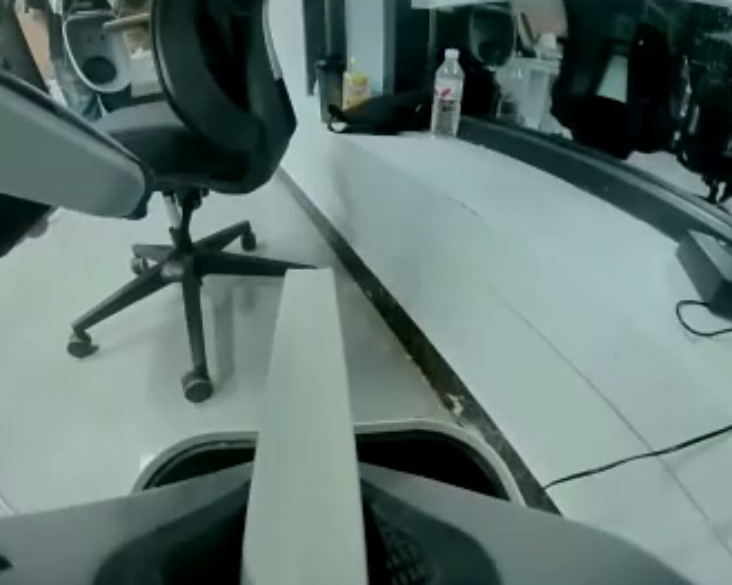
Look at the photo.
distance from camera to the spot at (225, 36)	16.3 in
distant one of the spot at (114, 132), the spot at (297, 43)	the spot at (297, 43)
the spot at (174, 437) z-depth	21.6 in
